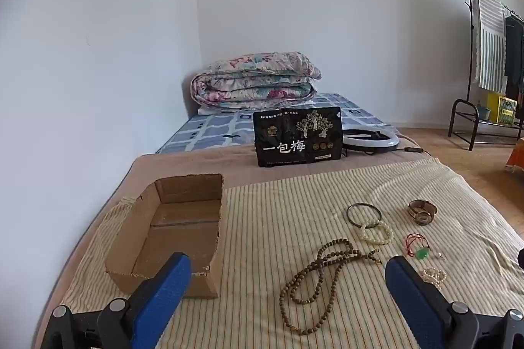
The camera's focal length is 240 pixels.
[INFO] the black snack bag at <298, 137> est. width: 15.0 centimetres
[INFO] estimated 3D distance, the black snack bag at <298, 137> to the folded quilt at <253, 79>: 80.3 centimetres
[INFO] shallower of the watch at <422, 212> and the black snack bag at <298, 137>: the watch
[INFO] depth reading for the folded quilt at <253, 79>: 122.4 centimetres
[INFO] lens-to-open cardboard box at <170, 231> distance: 40.6 centimetres
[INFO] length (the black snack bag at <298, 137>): 23.7 centimetres
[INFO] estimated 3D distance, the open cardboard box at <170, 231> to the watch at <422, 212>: 48.0 centimetres
